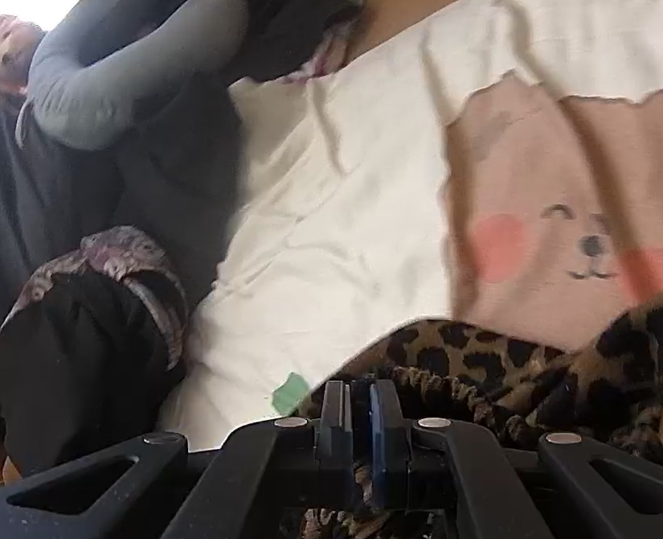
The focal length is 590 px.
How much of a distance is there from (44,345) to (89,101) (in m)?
0.244

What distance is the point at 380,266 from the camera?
0.373 meters

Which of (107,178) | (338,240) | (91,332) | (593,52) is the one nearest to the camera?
(593,52)

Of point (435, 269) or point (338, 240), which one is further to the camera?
point (338, 240)

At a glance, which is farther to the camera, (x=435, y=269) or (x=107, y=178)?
(x=107, y=178)

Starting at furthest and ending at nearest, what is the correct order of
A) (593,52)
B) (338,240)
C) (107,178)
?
(107,178) > (338,240) > (593,52)

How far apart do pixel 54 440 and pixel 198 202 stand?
0.243 meters

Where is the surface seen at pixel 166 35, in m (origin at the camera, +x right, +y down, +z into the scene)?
(-0.169, -0.235, 0.552)

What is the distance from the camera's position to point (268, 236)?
48.1 cm

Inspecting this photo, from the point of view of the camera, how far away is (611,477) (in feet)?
0.247

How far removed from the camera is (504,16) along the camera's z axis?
1.130 ft

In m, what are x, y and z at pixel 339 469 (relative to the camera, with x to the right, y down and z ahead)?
(0.001, 0.032, 0.090)

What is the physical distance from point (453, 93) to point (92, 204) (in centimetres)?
44.5

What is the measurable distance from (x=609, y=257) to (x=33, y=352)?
1.626 feet

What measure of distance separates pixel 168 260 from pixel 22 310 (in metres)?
0.190

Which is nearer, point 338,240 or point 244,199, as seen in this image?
point 338,240

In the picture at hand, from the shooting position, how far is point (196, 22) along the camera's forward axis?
0.564m

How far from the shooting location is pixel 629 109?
0.262 metres

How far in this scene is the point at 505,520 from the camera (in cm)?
6.3

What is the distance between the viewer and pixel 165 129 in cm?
50.9

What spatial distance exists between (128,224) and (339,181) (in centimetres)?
25.4

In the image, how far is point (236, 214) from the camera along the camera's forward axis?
1.692ft

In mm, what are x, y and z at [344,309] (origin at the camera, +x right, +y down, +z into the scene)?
(8, 26, 392)
